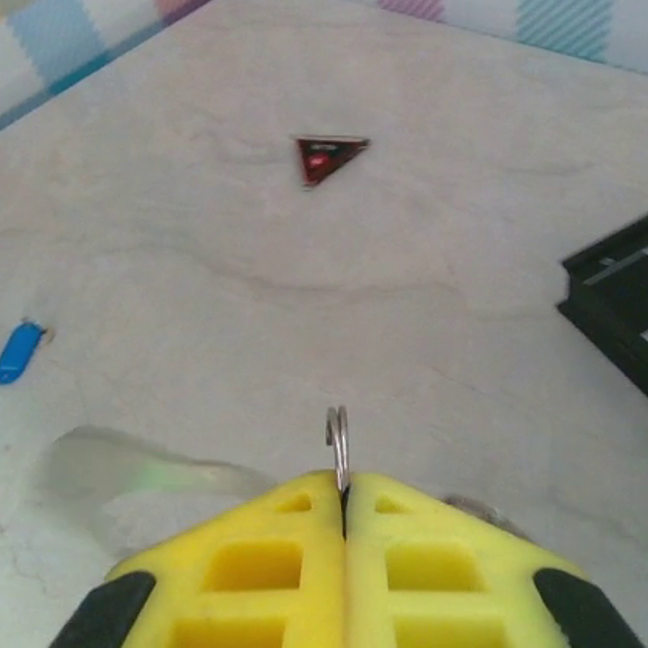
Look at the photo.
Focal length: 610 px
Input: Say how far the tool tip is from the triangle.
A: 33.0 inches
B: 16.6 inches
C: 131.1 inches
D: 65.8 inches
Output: B
